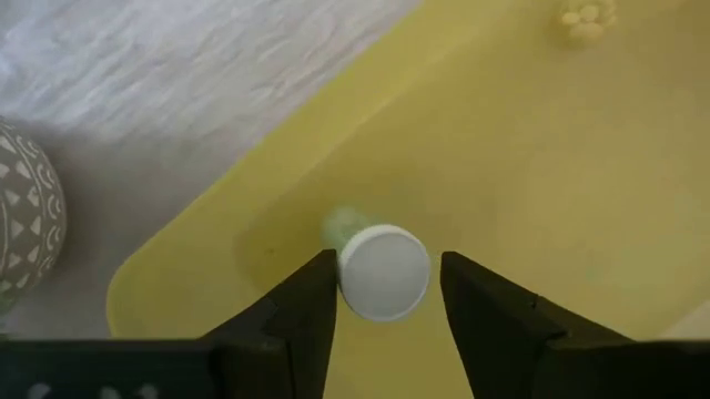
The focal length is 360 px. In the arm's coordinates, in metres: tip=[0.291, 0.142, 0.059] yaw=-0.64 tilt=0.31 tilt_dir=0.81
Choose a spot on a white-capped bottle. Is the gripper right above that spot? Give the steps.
White-capped bottle: pixel (382, 272)
Spot straight below the gripper: (391, 265)
Offset right in the image ≈ -0.004 m
Offset up in the image ≈ 0.001 m
Image right, in the arm's axes = (cos(yaw), sin(yaw)) = (cos(-0.64), sin(-0.64)) = (0.802, -0.597)
Image up, in the arm's axes = (-sin(yaw), cos(yaw)) = (0.597, 0.802)
Move = offset right × image right + offset up × image up = -0.004 × (0.802, -0.597) + 0.001 × (0.597, 0.802) = (-0.003, 0.003) m
Goal = tip + move = (0.291, 0.142) + (-0.003, 0.003) = (0.288, 0.145) m
Length of the move = √((-0.003)² + 0.003²) = 0.004 m
Lined up (within 0.02 m)? 0.004 < 0.02, so yes
